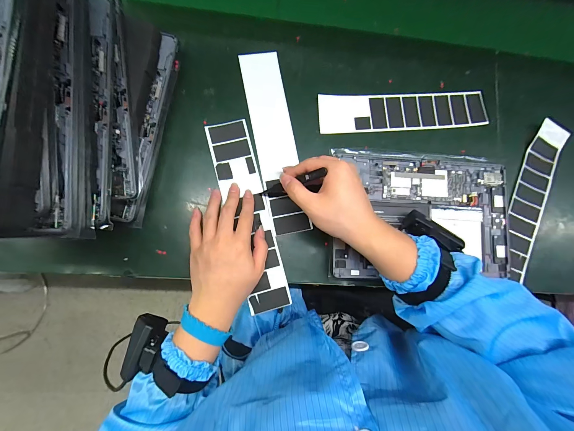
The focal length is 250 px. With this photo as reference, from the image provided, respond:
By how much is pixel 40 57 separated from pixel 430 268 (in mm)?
381

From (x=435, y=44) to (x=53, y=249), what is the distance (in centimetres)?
62.5

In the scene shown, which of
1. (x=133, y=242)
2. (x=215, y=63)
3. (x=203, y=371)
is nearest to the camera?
(x=203, y=371)

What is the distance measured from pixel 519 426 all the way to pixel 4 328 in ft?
4.701

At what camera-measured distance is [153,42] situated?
32.4 cm

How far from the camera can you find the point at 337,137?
38.0 cm

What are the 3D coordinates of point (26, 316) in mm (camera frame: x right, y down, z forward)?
(-966, 375, 946)

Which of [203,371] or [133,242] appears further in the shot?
[133,242]

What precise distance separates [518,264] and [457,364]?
25.9 cm

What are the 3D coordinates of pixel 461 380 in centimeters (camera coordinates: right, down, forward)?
(15.8, 15.0, 23.1)

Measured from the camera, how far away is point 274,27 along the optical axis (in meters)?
0.386

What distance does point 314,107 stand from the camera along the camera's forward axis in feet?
1.243

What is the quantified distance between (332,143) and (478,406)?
1.061 ft

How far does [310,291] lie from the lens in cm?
52.1

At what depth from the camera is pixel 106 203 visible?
0.267 metres

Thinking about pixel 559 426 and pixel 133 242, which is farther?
pixel 133 242

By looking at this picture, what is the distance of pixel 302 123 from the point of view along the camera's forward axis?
37.5 cm

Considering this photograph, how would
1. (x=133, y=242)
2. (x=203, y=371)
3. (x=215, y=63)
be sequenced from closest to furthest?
(x=203, y=371) → (x=133, y=242) → (x=215, y=63)

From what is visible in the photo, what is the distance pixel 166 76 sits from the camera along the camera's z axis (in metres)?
0.337

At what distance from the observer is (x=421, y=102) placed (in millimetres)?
398

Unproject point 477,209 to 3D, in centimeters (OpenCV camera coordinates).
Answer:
(26.9, -0.8, 36.0)

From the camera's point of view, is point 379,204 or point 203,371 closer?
point 203,371
